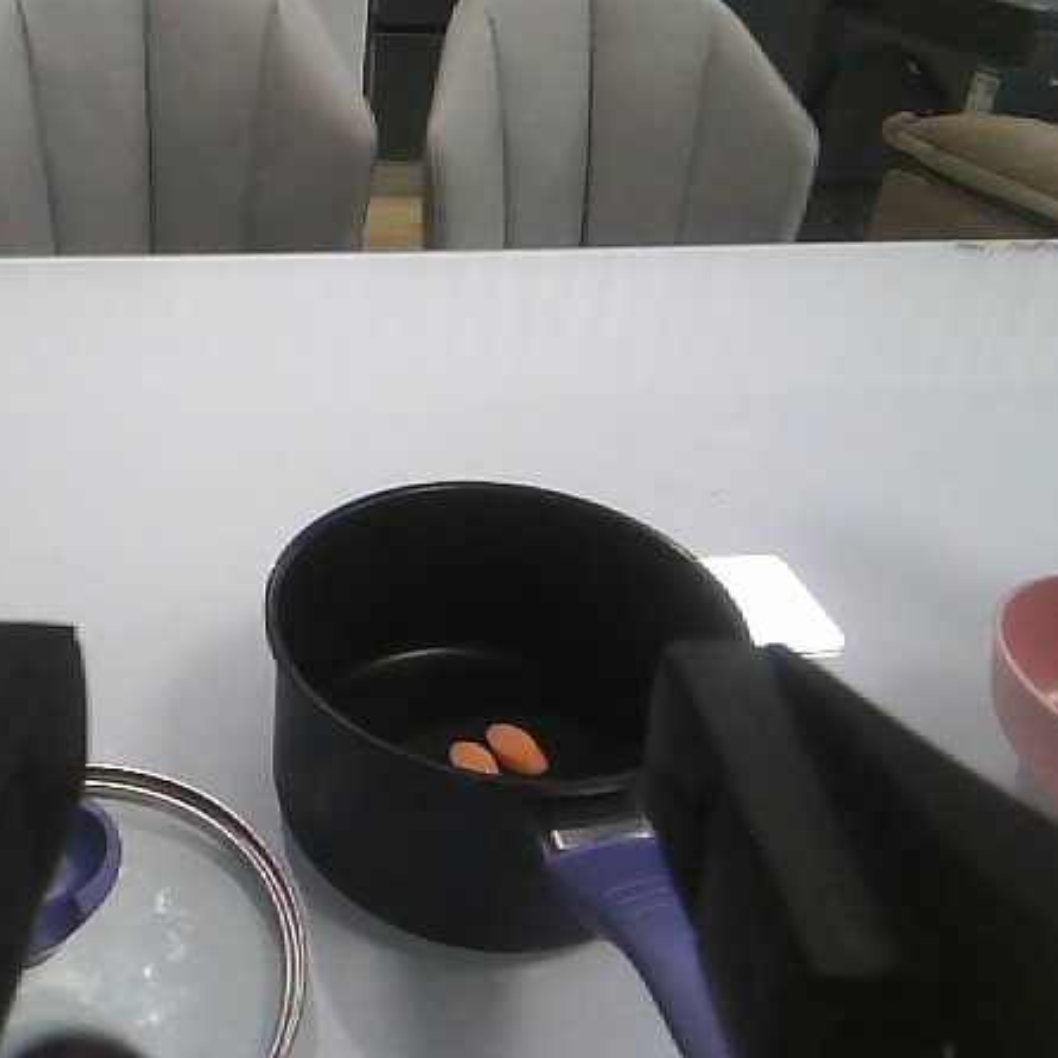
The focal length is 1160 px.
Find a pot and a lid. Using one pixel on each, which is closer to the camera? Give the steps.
Pot: at (435, 613), depth ≈ 49.7 cm
Lid: at (188, 964), depth ≈ 38.0 cm
Depths: 38.0 < 49.7
Closer: lid
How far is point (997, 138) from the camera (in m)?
1.719
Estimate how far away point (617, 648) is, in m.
0.463
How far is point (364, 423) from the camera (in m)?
0.704
